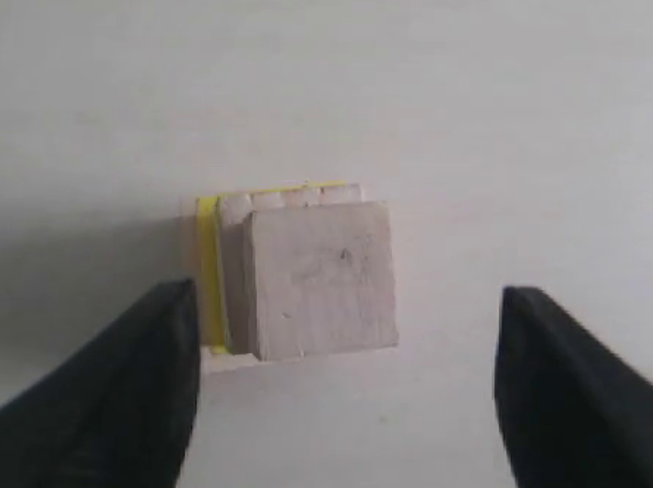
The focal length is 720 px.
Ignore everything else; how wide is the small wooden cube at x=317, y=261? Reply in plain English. From the image, the width of the small wooden cube at x=317, y=261 is estimated at 4.1 cm.
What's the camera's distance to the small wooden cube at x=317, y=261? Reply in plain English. Looking through the camera, the small wooden cube at x=317, y=261 is about 19.8 cm away.
